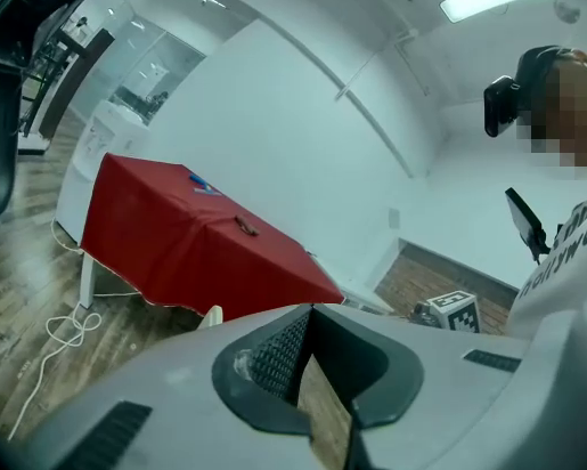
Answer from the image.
From where this photo was taken, how far away is pixel (318, 135)?
[A] 2.73 m
[B] 1.33 m
Answer: B
From where this photo was taken, how far away is pixel (314, 66)?
[A] 4.82 m
[B] 1.11 m
[C] 2.32 m
[D] 10.04 m
Answer: B
From where this photo was taken, how far away is pixel (434, 203)?
[A] 2.57 m
[B] 1.54 m
Answer: B
From where this photo was taken, how far away is pixel (237, 165)?
[A] 2.35 m
[B] 1.25 m
Answer: B
From where this photo was taken, how far away is pixel (438, 302)?
[A] 0.09 m
[B] 0.06 m
[C] 0.14 m
[D] 0.21 m
Answer: D
From where this photo was taken, how far away is pixel (319, 104)?
[A] 3.92 m
[B] 1.24 m
[C] 2.67 m
[D] 1.82 m
Answer: B
